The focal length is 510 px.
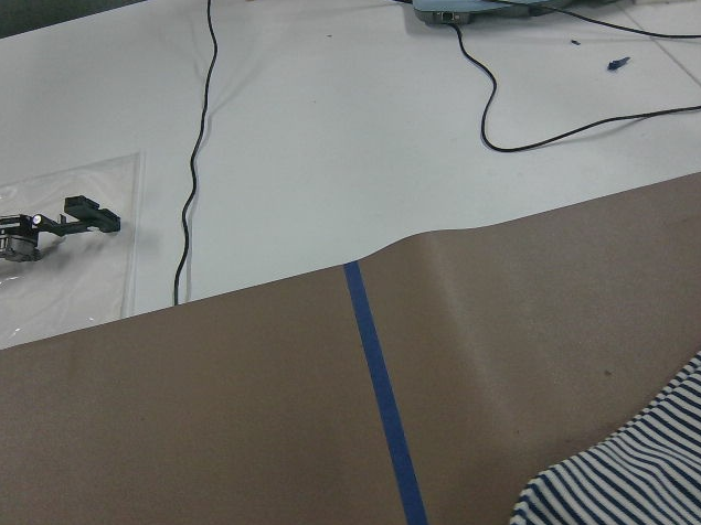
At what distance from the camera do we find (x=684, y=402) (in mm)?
264

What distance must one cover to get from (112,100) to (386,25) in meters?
0.381

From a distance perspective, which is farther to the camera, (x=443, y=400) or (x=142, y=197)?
(x=142, y=197)

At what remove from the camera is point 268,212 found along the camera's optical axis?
1.735 feet

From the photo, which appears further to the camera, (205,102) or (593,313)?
(205,102)

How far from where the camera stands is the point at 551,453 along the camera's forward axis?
260 millimetres

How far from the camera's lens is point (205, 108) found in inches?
25.44

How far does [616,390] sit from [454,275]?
11.2 cm

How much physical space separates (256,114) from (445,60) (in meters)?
0.241

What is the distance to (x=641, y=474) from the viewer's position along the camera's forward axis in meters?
0.244

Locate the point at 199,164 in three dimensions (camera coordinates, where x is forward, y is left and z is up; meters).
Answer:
(0.586, 0.172, 0.111)

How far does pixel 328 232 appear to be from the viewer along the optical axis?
502mm

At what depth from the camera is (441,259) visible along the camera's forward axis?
1.105ft

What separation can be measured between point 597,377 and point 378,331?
0.410ft

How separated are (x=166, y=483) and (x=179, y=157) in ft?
1.351

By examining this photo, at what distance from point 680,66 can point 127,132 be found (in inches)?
25.64

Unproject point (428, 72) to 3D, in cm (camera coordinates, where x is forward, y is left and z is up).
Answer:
(62.4, -9.5, 23.1)

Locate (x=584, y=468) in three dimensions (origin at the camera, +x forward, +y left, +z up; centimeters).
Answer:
(25.1, -11.5, -10.1)

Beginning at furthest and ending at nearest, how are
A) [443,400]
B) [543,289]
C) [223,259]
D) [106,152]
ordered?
1. [106,152]
2. [223,259]
3. [543,289]
4. [443,400]

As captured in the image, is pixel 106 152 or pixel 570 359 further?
pixel 106 152

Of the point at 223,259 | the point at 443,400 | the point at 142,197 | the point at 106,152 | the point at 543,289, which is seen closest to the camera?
the point at 443,400

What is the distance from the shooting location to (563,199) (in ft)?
1.592

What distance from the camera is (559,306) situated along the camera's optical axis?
30.7cm
